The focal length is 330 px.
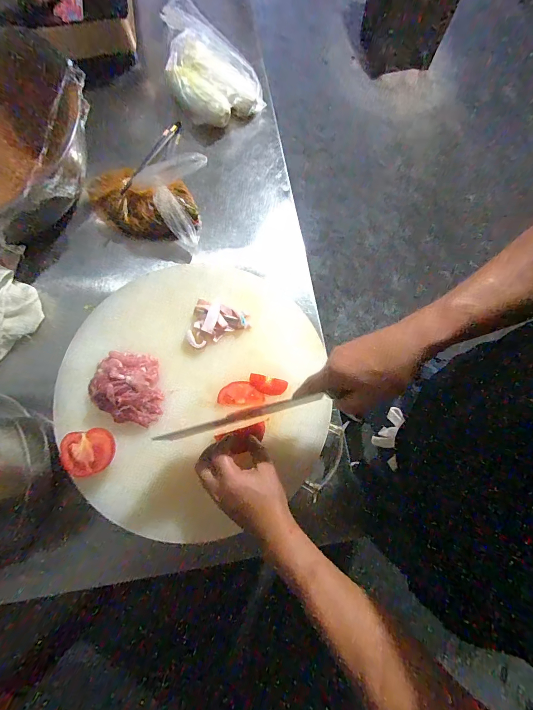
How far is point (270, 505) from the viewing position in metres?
0.376

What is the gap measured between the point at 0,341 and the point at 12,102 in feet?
1.473

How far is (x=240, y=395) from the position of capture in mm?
487

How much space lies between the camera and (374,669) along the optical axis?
0.273m

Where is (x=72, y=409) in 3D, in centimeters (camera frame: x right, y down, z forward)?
(-28.3, 7.9, 47.7)

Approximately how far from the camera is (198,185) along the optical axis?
618 mm

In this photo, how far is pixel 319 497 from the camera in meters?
0.473

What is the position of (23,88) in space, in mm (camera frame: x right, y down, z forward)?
(-454, -498, 611)

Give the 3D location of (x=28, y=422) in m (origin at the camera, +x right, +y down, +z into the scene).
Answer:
(-0.364, 0.103, 0.500)

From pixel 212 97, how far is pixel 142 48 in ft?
0.835

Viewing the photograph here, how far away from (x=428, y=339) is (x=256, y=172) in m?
0.512

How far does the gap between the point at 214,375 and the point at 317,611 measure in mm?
314

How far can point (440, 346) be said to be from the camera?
0.303 m

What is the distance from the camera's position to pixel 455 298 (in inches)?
12.16

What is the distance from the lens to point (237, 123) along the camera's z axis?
66.6 centimetres

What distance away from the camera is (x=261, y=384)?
495mm

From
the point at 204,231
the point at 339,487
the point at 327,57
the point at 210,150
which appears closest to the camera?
the point at 339,487

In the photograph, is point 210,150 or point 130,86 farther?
point 130,86

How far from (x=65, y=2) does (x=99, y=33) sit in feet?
0.207

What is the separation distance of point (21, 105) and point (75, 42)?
17.1cm

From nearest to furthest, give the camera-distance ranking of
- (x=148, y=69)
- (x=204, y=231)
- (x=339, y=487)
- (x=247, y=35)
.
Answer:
(x=339, y=487), (x=204, y=231), (x=148, y=69), (x=247, y=35)

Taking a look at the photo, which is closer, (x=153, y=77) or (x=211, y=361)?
(x=211, y=361)

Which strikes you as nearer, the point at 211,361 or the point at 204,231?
the point at 211,361
